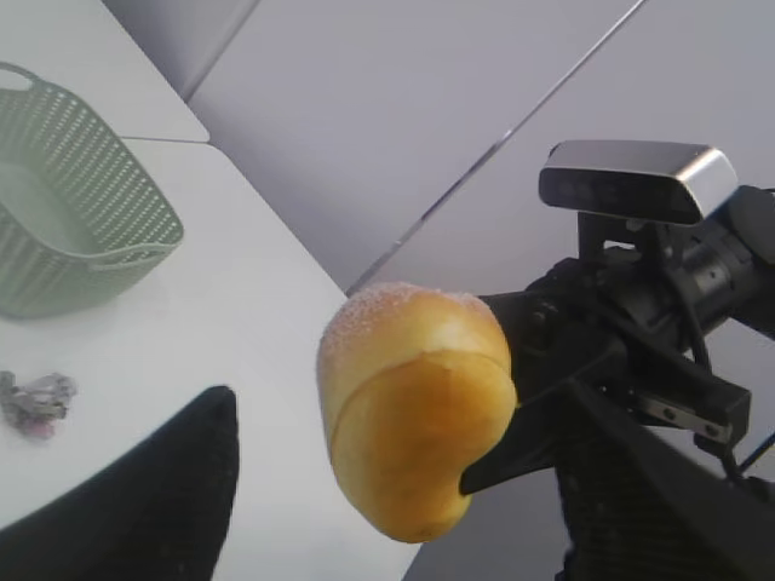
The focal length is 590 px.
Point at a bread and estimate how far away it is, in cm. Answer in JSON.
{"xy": [418, 393], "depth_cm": 14.3}
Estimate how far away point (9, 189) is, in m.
0.535
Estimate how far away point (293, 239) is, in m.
0.839
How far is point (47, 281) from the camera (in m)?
0.438
